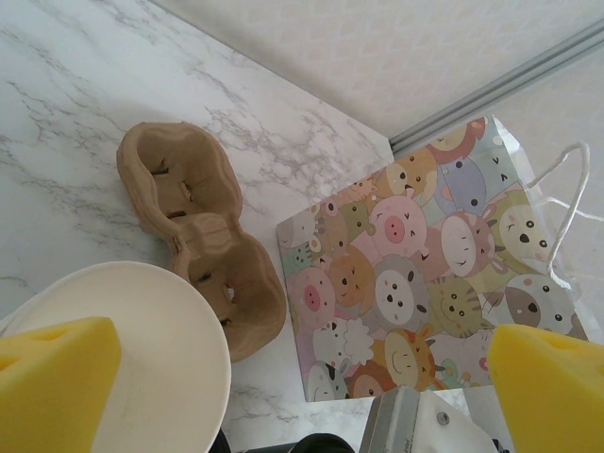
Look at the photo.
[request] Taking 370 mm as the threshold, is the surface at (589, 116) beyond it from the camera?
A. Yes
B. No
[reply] A
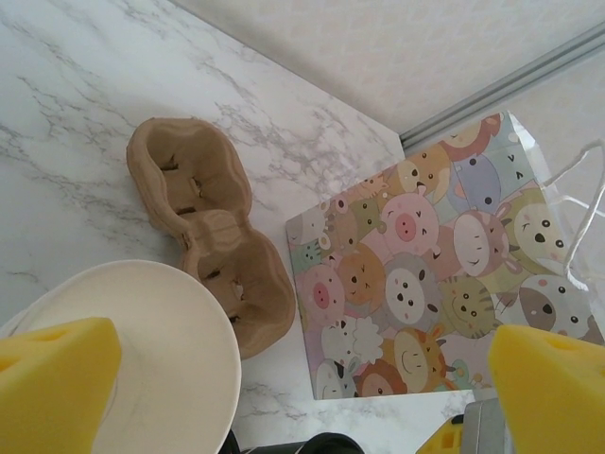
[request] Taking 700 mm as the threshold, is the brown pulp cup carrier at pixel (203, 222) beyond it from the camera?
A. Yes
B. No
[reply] B
